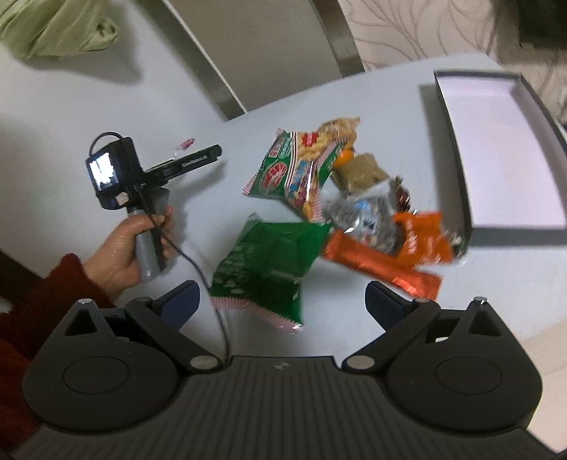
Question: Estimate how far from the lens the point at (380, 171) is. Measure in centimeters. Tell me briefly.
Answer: I'd estimate 30.1 cm.

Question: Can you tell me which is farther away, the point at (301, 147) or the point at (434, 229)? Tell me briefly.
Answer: That would be the point at (301, 147).

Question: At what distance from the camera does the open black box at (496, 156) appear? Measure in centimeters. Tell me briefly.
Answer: Somewhere near 24.2 cm.

